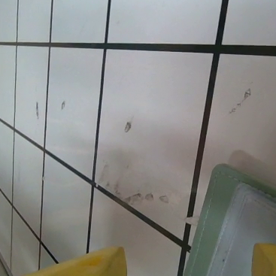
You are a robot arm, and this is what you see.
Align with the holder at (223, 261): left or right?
It's right for the holder at (223, 261).
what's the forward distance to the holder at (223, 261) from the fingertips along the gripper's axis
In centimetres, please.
Roughly 3.0 centimetres.
